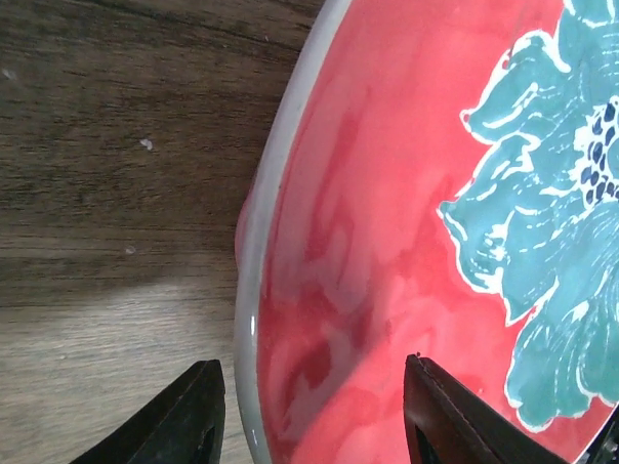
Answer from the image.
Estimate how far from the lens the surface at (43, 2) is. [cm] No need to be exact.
8cm

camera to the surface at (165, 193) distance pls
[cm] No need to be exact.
11cm

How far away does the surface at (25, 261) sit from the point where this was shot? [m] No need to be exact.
0.10m

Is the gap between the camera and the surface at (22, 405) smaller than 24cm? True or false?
True

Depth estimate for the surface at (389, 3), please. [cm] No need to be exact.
8cm

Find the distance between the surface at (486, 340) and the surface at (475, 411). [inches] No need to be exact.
3in

